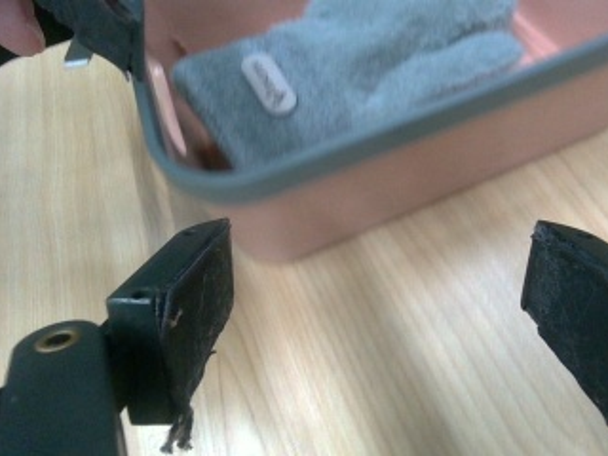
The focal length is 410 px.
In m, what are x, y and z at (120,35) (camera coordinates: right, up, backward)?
(-0.046, 0.048, -0.107)

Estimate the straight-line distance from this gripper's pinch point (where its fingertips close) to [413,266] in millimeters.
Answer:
113

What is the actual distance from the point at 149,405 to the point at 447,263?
17.7cm

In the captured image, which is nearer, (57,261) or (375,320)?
(375,320)

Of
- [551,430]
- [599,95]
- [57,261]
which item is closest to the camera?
[551,430]

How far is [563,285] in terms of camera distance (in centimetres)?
8.0

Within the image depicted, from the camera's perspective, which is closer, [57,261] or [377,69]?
[377,69]

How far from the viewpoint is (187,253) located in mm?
80

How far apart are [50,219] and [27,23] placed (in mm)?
173

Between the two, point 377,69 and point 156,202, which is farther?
point 156,202

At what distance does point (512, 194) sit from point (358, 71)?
0.11 metres

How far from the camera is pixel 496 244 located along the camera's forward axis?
0.703 feet

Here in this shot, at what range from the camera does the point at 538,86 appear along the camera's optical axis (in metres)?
0.16

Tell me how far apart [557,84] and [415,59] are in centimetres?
7.2

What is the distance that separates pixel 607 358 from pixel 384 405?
132 mm

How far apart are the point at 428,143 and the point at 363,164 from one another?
0.03 m

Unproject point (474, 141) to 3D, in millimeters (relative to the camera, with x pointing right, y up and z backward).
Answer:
(80, 41, -189)

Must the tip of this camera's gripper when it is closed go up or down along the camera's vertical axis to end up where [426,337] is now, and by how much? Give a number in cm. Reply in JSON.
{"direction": "down", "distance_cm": 4.7}

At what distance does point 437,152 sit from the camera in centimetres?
18.6

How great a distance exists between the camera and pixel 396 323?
0.20m

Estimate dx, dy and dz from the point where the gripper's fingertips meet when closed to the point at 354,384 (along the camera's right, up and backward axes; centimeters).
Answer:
(0.6, -6.7, -8.1)

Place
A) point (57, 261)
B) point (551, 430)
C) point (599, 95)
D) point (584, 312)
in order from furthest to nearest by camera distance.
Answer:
point (57, 261) → point (599, 95) → point (551, 430) → point (584, 312)

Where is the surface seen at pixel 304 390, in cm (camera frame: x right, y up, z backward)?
(0.1, -7.7, -19.5)

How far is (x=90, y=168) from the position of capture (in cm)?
28.8

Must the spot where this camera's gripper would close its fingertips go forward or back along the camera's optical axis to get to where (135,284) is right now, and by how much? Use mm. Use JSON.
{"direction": "back", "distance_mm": 43}

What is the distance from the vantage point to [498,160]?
0.705 ft

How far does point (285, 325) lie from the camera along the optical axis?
212 millimetres
